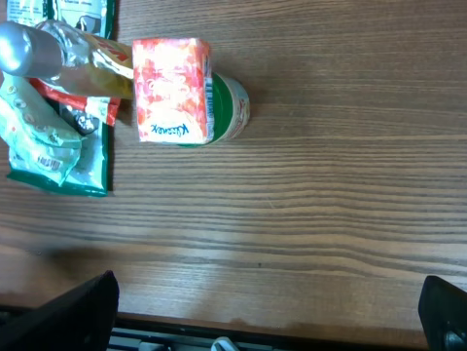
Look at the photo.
Picture this frame reflected across its horizontal center line. On which side of the bottle at <78, 61>, right or left, does the orange Kleenex tissue pack land?
Answer:
Right
As the wrist camera sees it, which direction, left or right, brings the gripper toward contact with the orange Kleenex tissue pack?
Answer:
Left
